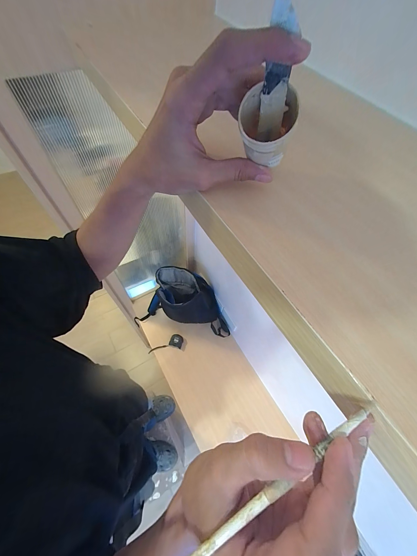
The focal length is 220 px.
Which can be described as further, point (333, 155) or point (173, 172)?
point (333, 155)

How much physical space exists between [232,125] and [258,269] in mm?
161

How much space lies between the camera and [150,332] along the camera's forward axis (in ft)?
3.810

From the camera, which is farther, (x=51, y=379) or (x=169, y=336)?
(x=169, y=336)

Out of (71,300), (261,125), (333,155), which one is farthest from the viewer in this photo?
(71,300)

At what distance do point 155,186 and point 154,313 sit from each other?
1.060m

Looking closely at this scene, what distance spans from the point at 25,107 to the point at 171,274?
76.8 centimetres

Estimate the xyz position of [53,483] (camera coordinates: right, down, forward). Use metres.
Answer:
(-0.199, 0.264, 0.284)

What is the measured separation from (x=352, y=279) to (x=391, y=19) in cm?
41.7

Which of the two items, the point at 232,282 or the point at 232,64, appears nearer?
the point at 232,64

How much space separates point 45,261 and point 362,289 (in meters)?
0.359

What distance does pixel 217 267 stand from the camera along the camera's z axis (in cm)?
111.8

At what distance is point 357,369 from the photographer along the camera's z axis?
0.135 m

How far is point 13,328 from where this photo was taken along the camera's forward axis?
31.1 cm

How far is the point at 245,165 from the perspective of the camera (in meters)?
0.187

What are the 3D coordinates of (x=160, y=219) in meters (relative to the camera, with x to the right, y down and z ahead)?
(-0.236, -0.285, 1.076)

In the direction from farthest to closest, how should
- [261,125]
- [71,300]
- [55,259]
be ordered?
[71,300]
[55,259]
[261,125]

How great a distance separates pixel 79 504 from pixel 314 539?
324 mm

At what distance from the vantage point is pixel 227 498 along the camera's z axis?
0.417 ft

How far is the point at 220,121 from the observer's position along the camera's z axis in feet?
0.714

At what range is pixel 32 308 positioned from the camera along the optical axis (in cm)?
31.8

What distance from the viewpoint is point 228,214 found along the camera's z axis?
0.193 meters

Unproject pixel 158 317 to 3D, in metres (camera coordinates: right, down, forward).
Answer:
(-0.271, 0.217, 1.197)
